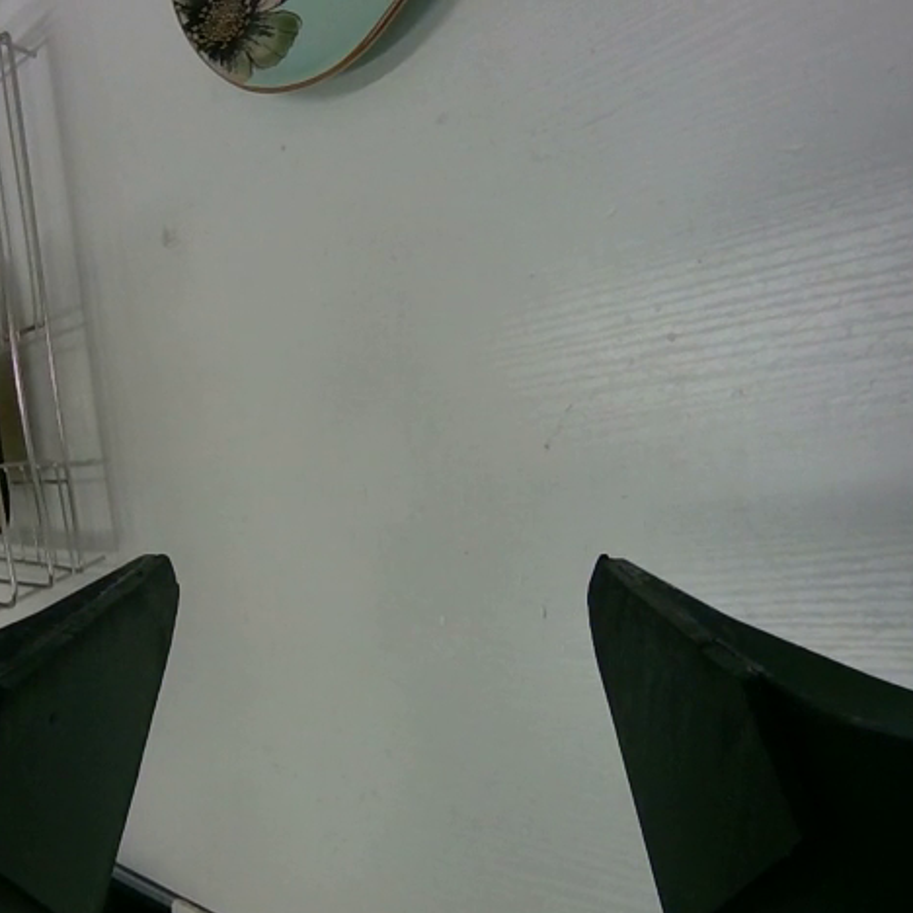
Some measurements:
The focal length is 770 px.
The separation between the fingertips and the teal plate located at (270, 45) measures 30.4 centimeters.
